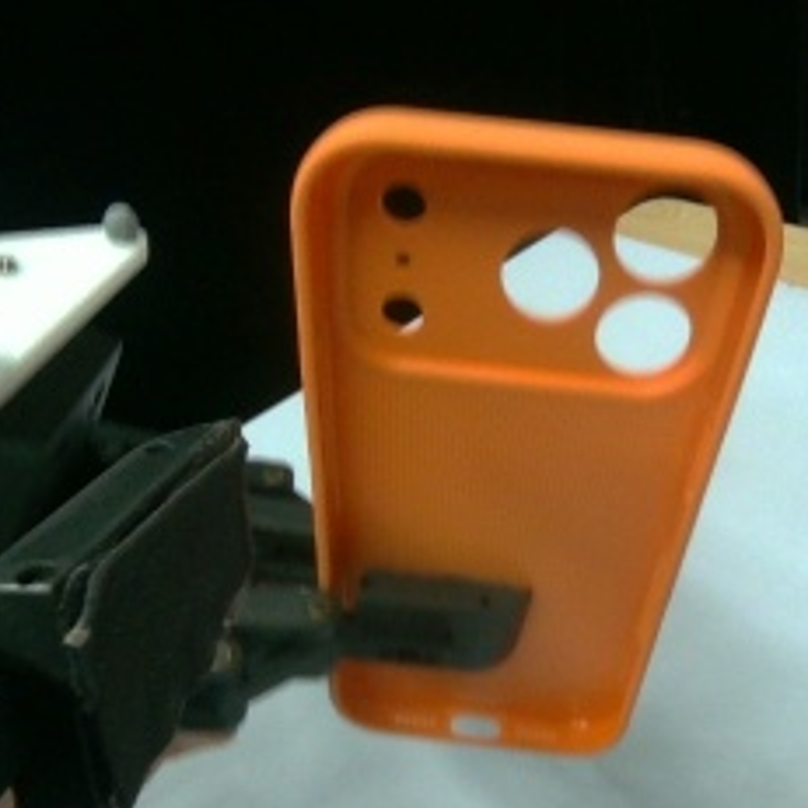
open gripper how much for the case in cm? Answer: 7.7 centimeters
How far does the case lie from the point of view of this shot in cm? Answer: 15.1 centimeters
